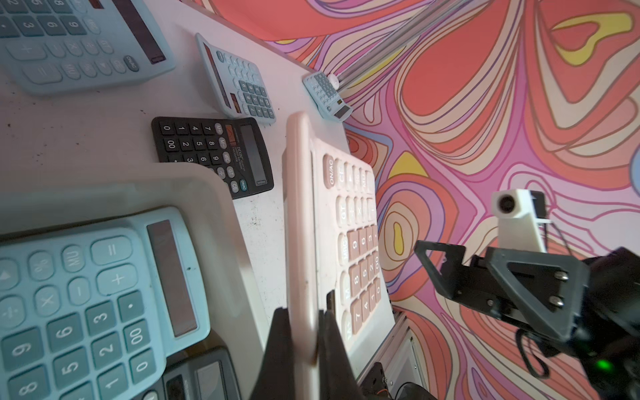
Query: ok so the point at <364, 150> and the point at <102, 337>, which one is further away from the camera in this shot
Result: the point at <364, 150>
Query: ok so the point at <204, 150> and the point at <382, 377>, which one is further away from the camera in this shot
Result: the point at <382, 377>
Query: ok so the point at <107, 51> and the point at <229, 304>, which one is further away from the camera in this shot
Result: the point at <107, 51>
